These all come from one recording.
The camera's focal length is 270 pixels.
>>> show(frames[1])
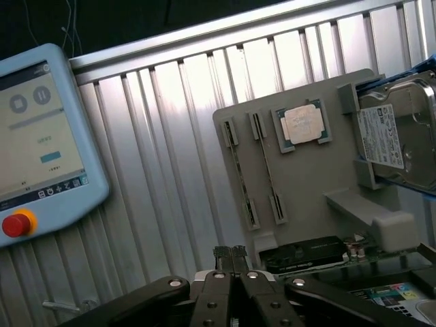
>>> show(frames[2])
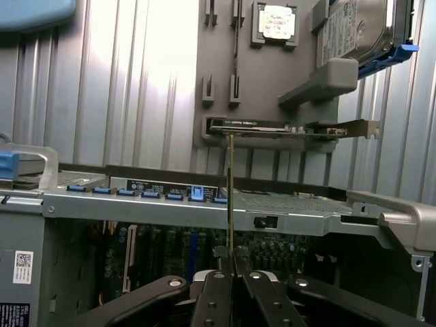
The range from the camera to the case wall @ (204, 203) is 22.8 centimeters.
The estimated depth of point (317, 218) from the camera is 22.1 centimeters.
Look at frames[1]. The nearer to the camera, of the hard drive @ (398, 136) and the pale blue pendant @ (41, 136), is the hard drive.
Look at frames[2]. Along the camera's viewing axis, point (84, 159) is 35.7 centimeters out.
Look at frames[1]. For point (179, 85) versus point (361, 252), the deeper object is point (179, 85).
